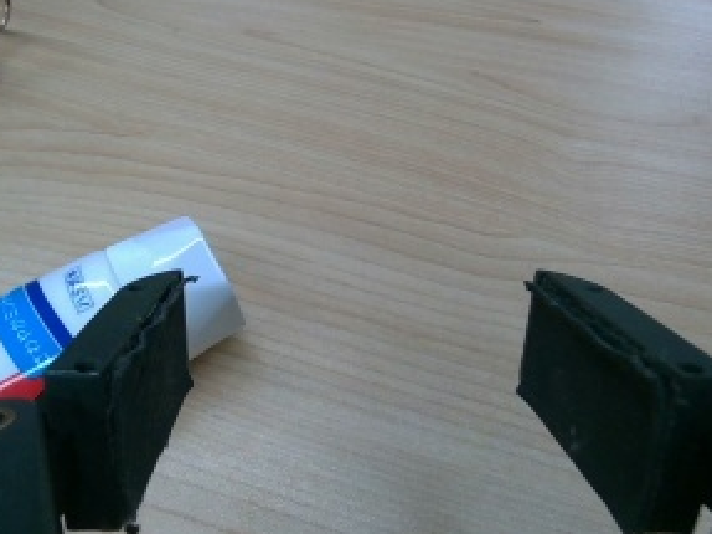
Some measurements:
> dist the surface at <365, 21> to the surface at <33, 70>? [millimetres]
168 millimetres
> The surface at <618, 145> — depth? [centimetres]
23 centimetres
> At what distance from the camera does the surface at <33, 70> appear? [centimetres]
25 centimetres
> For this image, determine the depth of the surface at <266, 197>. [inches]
8 inches
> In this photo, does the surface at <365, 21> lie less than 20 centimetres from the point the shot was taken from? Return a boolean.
false
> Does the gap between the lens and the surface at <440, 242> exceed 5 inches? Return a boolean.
true
